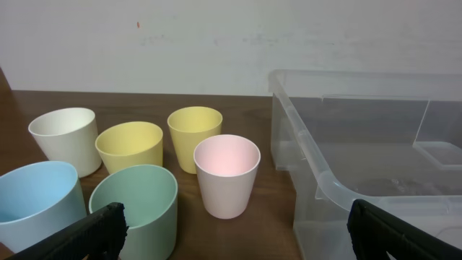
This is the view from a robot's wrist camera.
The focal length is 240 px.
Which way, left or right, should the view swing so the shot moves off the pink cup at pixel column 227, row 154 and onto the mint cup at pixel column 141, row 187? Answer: Left.
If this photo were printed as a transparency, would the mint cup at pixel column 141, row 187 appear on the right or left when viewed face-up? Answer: Left.
